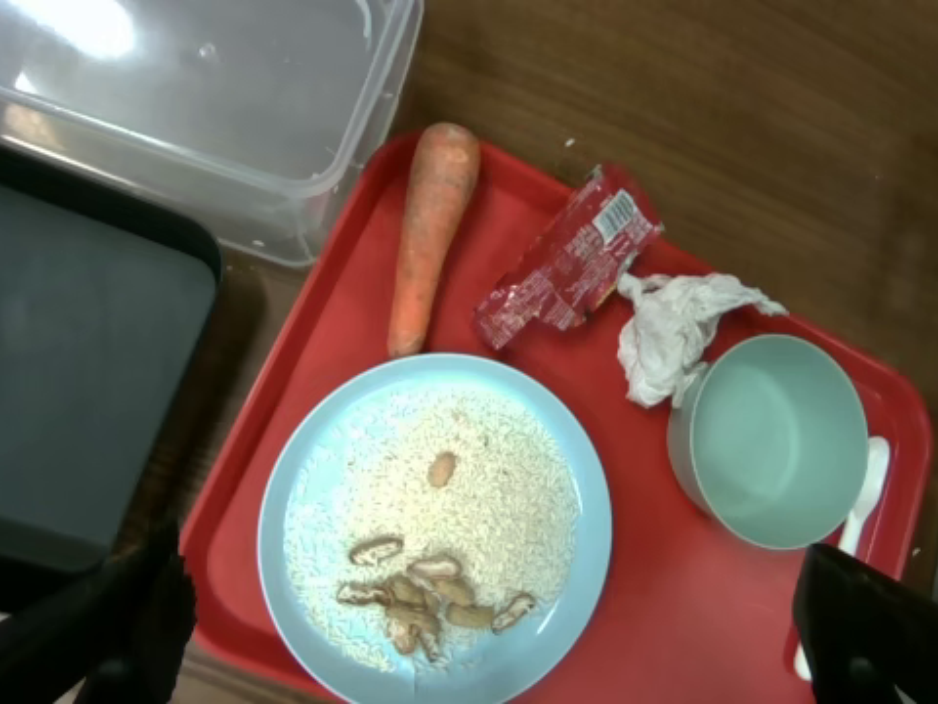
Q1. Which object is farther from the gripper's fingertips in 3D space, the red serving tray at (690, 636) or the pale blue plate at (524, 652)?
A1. the red serving tray

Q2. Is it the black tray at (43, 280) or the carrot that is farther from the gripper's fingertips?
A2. the black tray

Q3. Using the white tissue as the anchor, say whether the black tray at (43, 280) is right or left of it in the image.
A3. left

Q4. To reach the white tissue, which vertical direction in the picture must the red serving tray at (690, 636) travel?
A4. up

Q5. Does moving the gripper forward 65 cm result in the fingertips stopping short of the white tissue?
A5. no

